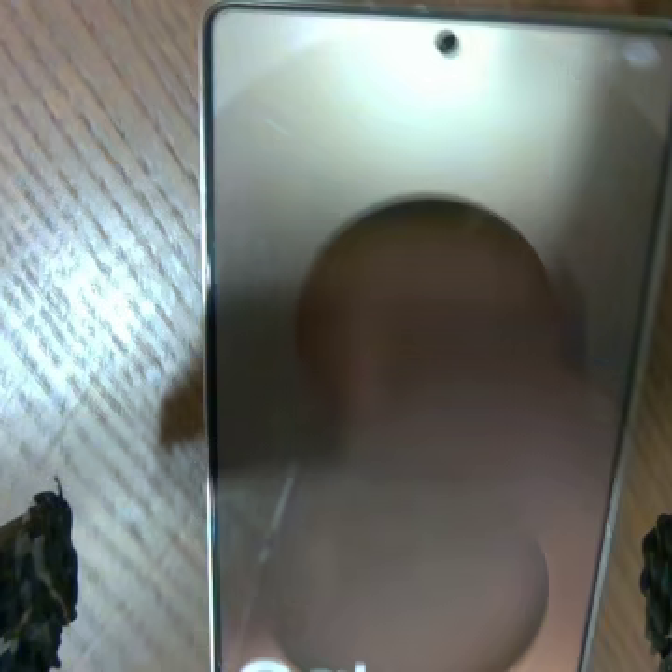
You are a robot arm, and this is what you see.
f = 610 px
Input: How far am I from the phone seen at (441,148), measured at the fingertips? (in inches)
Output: approximately 2.7 inches
